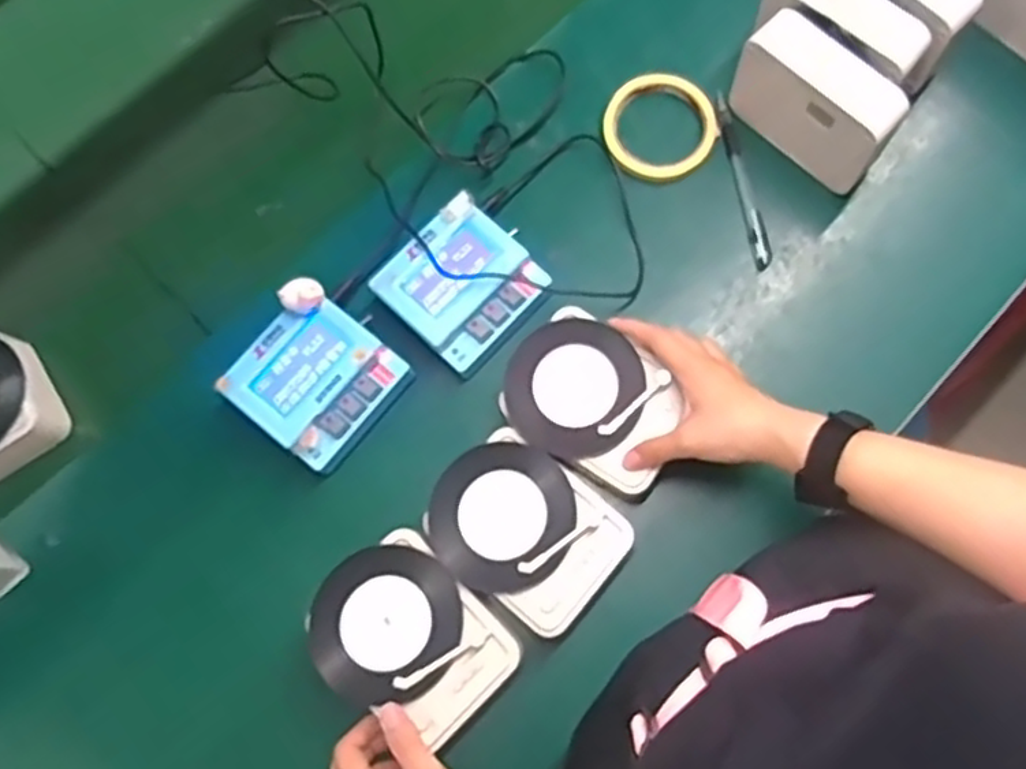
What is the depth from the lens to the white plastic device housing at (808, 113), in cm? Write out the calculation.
Opposite edges: (743, 48), (881, 151)
True span across the view ≈ 13.6 cm
Span in pixels = √((881 - 743)² + (151 - 48)²) = 172 px
Focal length ≈ 830 px
Depth = focal length · true span / span in pixels = 830 · 13.6 / 172 = 65.6 cm
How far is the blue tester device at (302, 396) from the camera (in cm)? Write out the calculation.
Opposite edges: (362, 324), (266, 434)
True span across the view ≈ 10.8 cm
Span in pixels = √((362 - 266)² + (434 - 324)²) = 146 px
Depth = focal length · true span / span in pixels = 830 · 10.8 / 146 = 61.4 cm
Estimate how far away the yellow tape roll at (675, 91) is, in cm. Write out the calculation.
Opposite edges: (600, 127), (720, 127)
True span across the view ≈ 10.0 cm
Span in pixels = 720 - 600 = 120 px
Depth = focal length · true span / span in pixels = 830 · 10.0 / 120 = 69.2 cm
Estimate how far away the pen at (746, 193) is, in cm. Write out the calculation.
Opposite edges: (720, 93), (766, 269)
True span across the view ≈ 15.1 cm
Span in pixels = √((766 - 720)² + (269 - 93)²) = 182 px
Depth = focal length · true span / span in pixels = 830 · 15.1 / 182 = 68.9 cm
